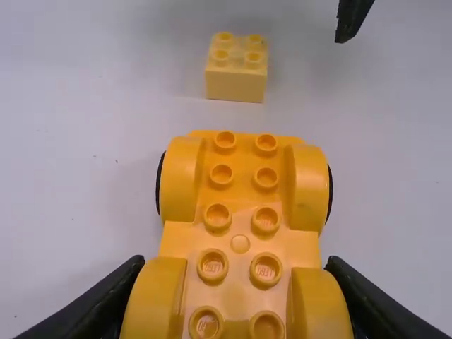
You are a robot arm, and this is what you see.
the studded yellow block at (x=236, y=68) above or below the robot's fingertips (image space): Above.
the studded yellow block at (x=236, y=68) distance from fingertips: 98 millimeters.
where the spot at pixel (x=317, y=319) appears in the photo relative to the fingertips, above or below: Below.
